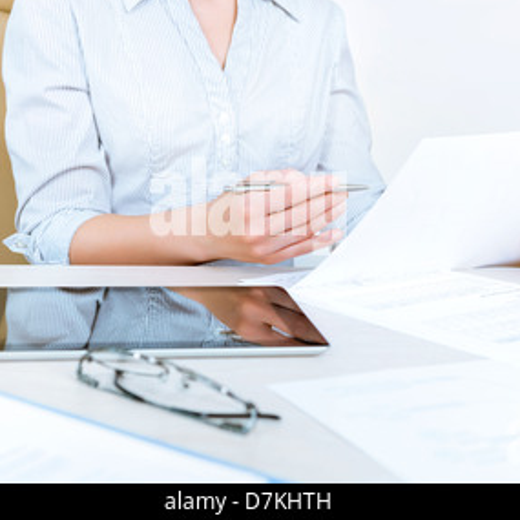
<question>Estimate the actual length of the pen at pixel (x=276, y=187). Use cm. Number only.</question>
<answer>11.8</answer>
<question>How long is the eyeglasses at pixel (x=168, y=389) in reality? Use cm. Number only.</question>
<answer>12.5</answer>
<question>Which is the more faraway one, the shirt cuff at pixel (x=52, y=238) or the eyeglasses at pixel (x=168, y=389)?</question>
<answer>shirt cuff</answer>
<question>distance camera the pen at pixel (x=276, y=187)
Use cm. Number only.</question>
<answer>100.9</answer>
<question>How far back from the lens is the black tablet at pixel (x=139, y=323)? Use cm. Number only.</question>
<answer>86.7</answer>
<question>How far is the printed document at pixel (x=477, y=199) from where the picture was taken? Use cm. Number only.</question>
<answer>102.9</answer>
